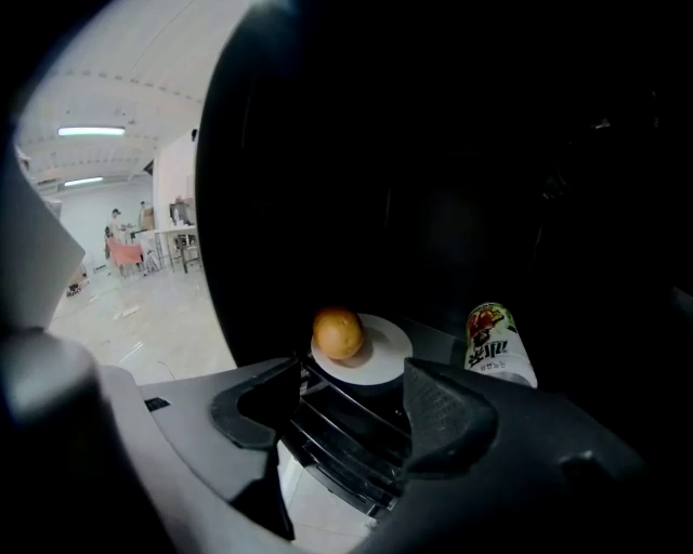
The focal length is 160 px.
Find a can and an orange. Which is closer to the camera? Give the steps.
Can: pixel (497, 341), depth ~ 14.7 cm
Orange: pixel (337, 332), depth ~ 19.0 cm
Depths: 14.7 < 19.0
Closer: can
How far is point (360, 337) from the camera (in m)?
0.199
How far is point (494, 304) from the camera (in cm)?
21.7
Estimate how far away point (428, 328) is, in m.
0.309
